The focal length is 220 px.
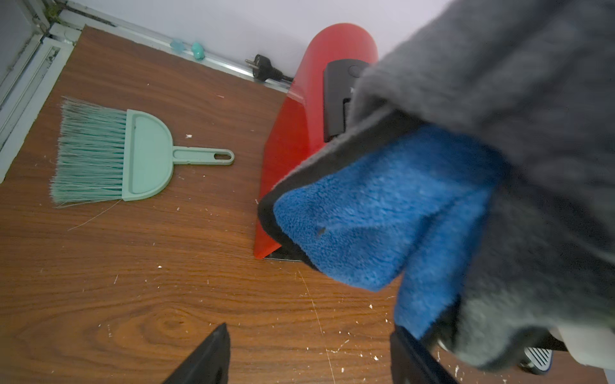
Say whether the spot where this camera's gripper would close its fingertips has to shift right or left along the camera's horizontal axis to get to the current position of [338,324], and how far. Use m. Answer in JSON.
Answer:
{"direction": "right", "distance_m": 0.044}

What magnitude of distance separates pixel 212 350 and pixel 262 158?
313 mm

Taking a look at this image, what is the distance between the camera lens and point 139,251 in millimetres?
257

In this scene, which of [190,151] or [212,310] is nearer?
[212,310]

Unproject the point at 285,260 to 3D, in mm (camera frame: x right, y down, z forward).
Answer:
(-32, 76, 314)

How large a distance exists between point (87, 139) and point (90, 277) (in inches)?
6.32

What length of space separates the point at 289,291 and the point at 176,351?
5.54 inches

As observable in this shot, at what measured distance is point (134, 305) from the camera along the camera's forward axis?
23.7 centimetres

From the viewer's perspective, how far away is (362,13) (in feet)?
1.091

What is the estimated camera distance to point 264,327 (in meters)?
0.276

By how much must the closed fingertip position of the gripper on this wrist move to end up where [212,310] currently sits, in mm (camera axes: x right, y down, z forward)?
(-116, 70, 167)

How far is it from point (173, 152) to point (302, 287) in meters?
0.256

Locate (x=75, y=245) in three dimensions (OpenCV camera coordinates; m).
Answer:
(-0.257, 0.041, 0.236)

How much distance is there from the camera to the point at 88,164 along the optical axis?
0.854 ft

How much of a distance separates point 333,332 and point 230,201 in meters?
0.230

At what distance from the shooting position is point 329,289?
324mm

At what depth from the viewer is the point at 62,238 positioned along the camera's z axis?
235mm

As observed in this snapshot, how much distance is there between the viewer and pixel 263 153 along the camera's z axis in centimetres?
36.5

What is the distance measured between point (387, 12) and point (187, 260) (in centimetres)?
44.2

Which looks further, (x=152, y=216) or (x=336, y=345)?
(x=336, y=345)

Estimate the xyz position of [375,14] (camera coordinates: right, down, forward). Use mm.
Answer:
(104, -276, 333)

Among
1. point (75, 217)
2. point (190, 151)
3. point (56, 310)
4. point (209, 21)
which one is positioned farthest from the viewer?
point (209, 21)

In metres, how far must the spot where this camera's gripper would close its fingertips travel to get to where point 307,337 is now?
0.229

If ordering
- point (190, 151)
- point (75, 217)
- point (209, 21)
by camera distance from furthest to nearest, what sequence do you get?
point (209, 21), point (190, 151), point (75, 217)

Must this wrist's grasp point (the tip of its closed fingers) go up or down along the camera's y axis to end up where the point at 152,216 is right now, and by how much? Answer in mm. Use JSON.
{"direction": "up", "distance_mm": 37}

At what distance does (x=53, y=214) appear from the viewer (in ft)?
0.783

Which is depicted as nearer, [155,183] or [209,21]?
[155,183]
